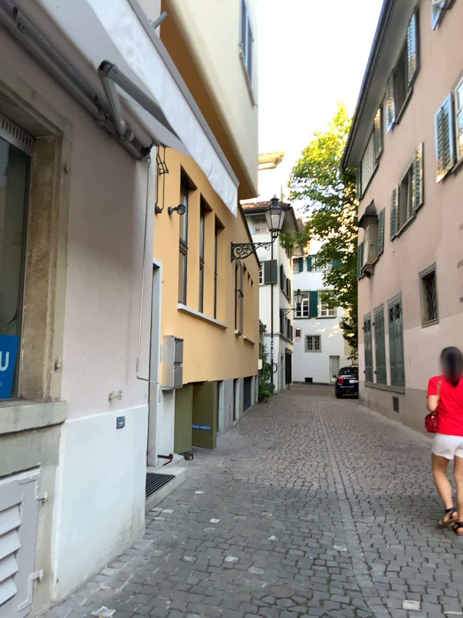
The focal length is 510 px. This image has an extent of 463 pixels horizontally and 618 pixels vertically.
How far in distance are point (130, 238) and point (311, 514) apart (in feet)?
9.81

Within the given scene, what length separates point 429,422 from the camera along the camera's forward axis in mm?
4254

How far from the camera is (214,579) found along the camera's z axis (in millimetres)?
3252

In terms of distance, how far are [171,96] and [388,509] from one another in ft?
14.1

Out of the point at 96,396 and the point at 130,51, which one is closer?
the point at 130,51

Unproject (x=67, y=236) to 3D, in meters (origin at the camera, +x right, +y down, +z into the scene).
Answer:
(-0.94, -0.38, 2.96)

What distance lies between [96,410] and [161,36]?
7.28 feet

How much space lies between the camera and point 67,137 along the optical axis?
3004mm

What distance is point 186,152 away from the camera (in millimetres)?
2537

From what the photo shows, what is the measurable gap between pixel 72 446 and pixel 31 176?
1596 millimetres

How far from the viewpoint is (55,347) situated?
9.35 ft

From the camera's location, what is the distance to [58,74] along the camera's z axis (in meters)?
2.85

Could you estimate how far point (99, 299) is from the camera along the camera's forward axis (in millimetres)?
3342

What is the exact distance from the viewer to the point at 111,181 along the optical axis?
360cm

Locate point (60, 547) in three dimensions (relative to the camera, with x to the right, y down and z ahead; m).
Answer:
(-0.94, 1.35, 2.82)

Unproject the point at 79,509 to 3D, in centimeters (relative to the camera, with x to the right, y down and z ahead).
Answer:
(-90, 123, 304)

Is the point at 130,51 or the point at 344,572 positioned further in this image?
the point at 344,572

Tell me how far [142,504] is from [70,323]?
1.90 m

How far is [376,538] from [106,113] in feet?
12.5

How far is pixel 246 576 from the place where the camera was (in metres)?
3.32
